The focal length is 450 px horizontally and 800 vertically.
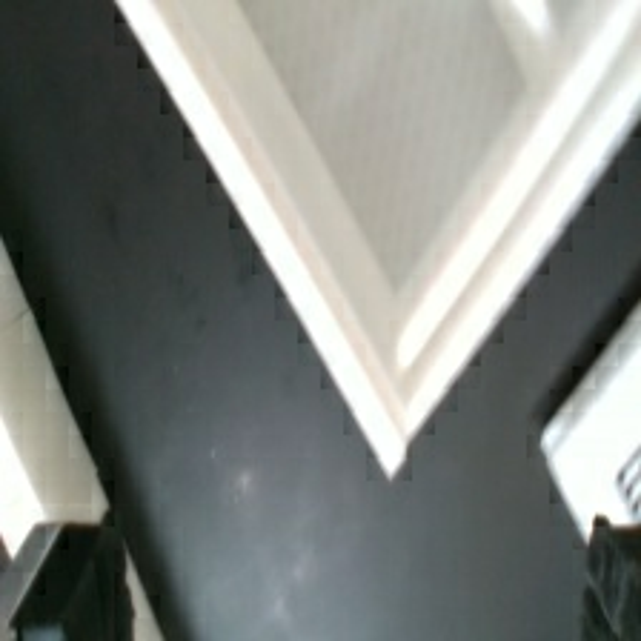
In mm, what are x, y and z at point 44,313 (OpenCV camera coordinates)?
(-120, 0, 195)

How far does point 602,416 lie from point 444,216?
0.073m

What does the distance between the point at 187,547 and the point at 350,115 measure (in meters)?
0.134

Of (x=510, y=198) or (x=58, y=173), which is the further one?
(x=58, y=173)

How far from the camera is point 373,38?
0.161 m

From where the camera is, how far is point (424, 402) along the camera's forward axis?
0.123 meters

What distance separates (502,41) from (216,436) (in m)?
0.144

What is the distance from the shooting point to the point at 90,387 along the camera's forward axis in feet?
0.655

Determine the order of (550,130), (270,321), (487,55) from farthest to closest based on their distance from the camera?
1. (270,321)
2. (487,55)
3. (550,130)

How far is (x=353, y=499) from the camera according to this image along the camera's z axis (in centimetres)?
19.9

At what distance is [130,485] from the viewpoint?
0.681ft

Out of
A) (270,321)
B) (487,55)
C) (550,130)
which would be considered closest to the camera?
(550,130)

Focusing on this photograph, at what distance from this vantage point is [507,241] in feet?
0.384

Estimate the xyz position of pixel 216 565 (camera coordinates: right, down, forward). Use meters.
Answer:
(-0.051, 0.066, 0.212)

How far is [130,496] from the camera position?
0.209 metres

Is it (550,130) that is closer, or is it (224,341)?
(550,130)

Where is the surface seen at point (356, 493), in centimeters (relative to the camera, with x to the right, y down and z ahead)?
(1.4, 4.4, 19.9)

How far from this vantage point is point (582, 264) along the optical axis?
171mm

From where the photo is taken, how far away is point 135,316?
19.1cm

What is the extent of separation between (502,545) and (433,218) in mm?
89

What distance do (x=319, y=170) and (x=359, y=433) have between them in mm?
66

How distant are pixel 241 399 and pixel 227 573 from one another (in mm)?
52

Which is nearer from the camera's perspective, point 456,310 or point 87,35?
point 456,310
